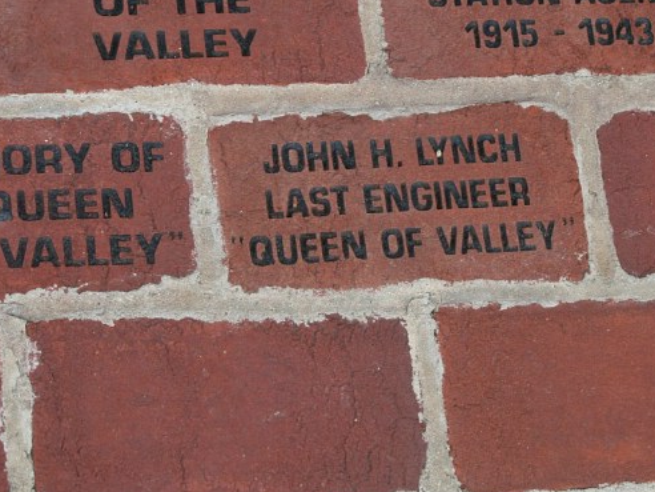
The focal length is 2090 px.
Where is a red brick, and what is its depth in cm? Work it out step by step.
Position in the image: (221, 415)
Edges: (36, 420), (417, 410)
Apparent span = sqrt((417 - 36)**2 + (420 - 410)**2) = 381 px
Real span ~ 19.8 cm
Distance from the camera = focal length * real span / apparent span = 2090 * 19.8 / 381 = 108.6 cm
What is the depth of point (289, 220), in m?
1.110
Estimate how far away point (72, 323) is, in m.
1.079
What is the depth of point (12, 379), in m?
1.067
